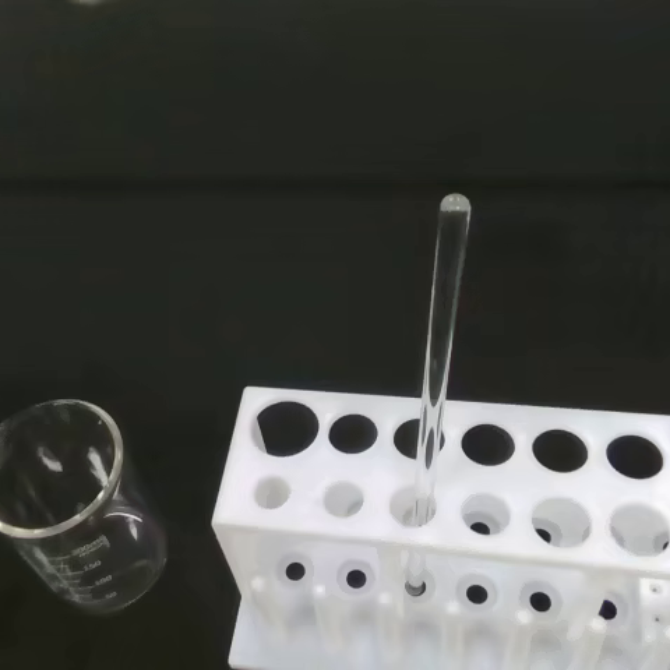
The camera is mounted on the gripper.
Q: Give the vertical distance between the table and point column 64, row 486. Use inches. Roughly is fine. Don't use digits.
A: Two inches
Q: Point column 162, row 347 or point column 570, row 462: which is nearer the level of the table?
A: Point column 162, row 347
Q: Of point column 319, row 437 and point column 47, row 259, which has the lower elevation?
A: Point column 47, row 259
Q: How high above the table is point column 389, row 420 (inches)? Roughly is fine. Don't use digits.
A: Three inches
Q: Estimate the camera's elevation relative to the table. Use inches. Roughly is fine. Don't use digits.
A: Sixteen inches
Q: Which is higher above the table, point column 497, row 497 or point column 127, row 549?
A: Point column 497, row 497
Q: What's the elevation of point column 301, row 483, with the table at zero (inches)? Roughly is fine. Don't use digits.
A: Three inches
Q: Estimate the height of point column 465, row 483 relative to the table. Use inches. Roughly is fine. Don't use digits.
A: Three inches
